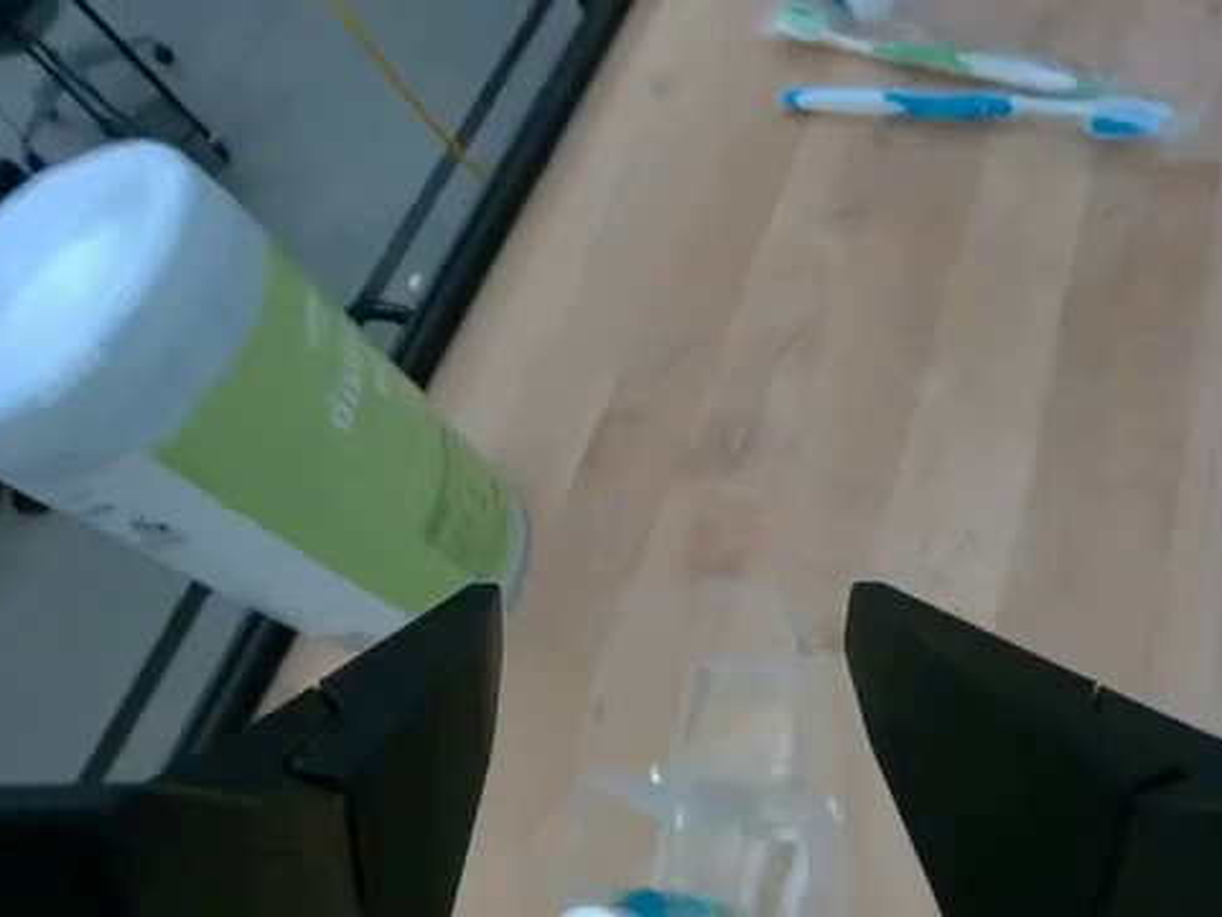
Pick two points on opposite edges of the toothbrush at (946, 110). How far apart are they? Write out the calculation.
Real size ≈ 18.1 cm
Edge pixels: (784, 104), (1171, 120)
Apparent size = √((1171 − 784)² + (120 − 104)²) = 387 px
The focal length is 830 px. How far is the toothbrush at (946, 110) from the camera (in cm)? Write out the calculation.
Distance from the camera = focal length × real size / apparent size = 830 × 18.1 / 387 = 38.8 cm
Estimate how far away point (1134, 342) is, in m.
0.318
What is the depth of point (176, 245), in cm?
21.4
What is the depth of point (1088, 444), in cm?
30.6
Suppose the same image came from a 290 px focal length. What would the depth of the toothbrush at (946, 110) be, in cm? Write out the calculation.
Distance from the camera = focal length × real size / apparent size = 290 × 18.1 / 387 = 13.6 cm
